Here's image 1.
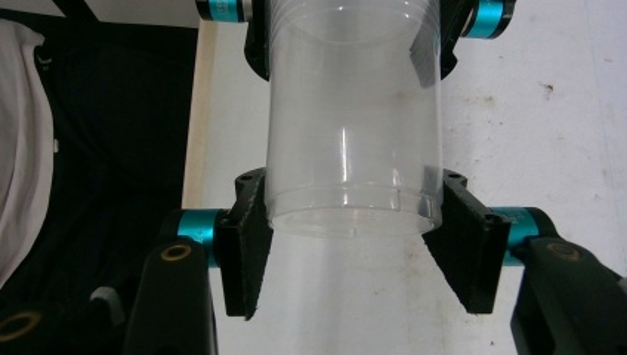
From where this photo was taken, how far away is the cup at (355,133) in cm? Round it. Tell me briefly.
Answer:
The cup at (355,133) sits 8cm from the camera.
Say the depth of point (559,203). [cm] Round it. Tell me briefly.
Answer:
The distance between the lens and point (559,203) is 23cm.
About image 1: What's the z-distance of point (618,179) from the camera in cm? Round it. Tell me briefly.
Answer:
Measured from the camera, point (618,179) is 24cm away.
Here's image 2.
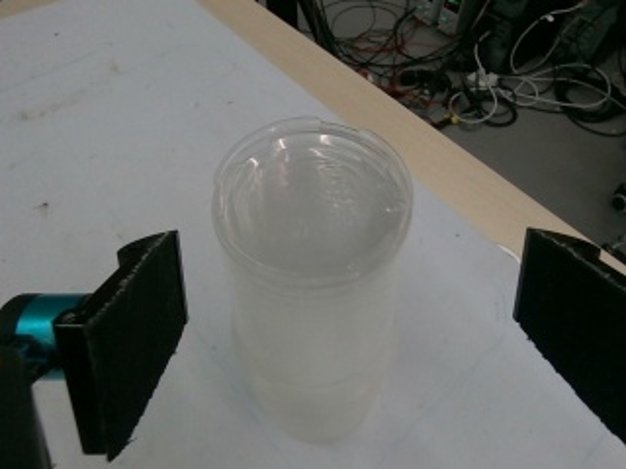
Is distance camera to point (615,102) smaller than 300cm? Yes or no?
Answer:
Yes
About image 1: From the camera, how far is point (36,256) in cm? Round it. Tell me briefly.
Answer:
By my estimate, point (36,256) is 32cm from the camera.
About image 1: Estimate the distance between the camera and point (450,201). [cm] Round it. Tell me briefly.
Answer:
Point (450,201) appears at a camera distance of 9cm.
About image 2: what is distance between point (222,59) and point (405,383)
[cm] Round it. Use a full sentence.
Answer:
In the real scene, point (222,59) and point (405,383) are separated by 35cm, point to point.
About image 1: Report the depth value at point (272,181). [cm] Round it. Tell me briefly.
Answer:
Point (272,181) is at a depth of 8cm.
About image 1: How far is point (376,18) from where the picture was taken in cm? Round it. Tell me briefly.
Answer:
The distance between the lens and point (376,18) is 8cm.
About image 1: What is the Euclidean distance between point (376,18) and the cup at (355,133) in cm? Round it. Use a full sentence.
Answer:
Measured point to point, point (376,18) and the cup at (355,133) are 3cm apart.
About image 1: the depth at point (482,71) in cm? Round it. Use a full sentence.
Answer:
Relative to the camera, point (482,71) sits at a depth of 25cm.
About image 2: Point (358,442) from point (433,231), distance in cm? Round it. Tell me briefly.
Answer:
Measured point to point, point (358,442) and point (433,231) are 15cm apart.
